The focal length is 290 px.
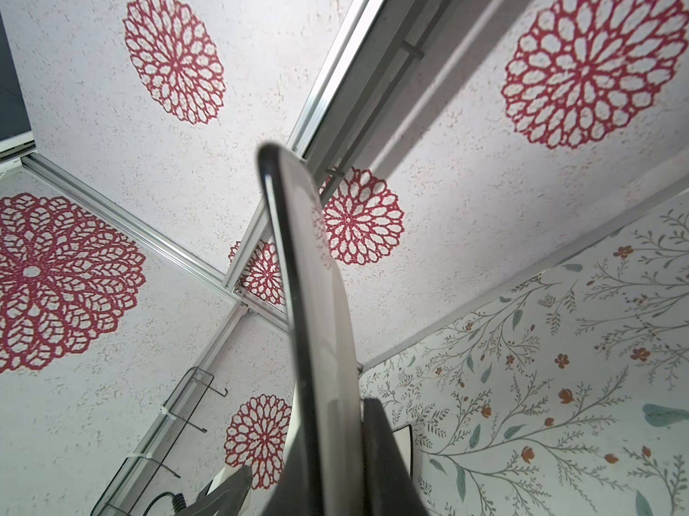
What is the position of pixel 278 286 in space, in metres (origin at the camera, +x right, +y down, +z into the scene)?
(-0.165, 0.065, 0.726)

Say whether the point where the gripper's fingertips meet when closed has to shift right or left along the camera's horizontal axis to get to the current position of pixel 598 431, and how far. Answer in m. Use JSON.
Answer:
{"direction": "right", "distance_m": 0.248}

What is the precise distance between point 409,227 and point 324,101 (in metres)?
0.246

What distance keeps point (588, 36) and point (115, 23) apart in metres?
0.640

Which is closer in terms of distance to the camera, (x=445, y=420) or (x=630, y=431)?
(x=630, y=431)

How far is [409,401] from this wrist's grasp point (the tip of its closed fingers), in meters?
0.514

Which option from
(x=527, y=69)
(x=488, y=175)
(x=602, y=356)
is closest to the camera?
(x=602, y=356)

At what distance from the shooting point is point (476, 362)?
0.460m

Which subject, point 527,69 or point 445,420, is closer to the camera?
point 527,69

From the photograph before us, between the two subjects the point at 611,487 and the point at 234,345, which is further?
the point at 234,345

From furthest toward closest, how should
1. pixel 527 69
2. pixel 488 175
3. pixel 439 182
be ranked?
pixel 439 182 → pixel 488 175 → pixel 527 69

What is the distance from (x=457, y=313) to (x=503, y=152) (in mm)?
304

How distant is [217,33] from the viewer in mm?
405

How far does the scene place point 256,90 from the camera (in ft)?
1.448

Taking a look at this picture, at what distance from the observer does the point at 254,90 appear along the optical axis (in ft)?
1.451

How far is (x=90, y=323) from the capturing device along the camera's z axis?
0.589m

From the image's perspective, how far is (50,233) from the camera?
0.631 meters

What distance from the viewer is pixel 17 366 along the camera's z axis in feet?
1.669

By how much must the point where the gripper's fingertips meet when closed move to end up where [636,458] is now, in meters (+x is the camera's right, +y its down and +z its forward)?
(0.252, 0.113, 0.156)

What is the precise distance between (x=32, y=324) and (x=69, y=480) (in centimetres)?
27.0

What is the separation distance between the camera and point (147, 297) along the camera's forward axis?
66.8 centimetres

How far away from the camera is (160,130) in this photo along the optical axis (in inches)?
21.03

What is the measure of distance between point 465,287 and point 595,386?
27.6cm

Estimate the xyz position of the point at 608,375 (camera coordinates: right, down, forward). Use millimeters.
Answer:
(273, 114, 300)

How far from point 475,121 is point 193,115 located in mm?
458

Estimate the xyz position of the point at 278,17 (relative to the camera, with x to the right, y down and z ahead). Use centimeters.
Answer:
(-8.7, -29.6, 37.3)

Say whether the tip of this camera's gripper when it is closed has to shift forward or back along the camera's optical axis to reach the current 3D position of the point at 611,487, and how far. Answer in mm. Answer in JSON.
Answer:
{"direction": "forward", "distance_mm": 160}
